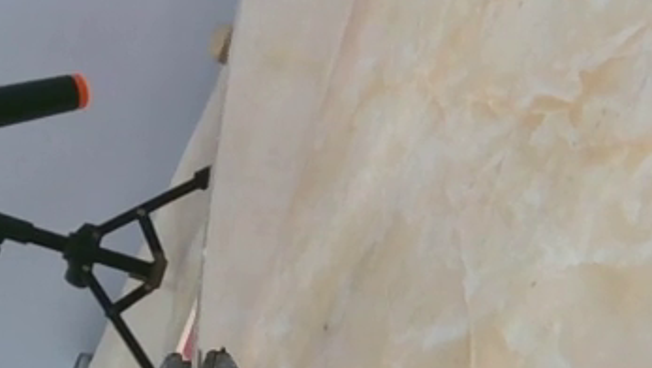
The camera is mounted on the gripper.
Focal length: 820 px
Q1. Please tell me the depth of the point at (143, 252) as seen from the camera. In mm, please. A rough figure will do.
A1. Roughly 644 mm.

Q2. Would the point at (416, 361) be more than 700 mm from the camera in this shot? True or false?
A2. False

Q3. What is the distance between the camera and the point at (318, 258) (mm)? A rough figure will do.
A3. About 404 mm.

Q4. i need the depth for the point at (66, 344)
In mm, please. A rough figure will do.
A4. It's 925 mm away.

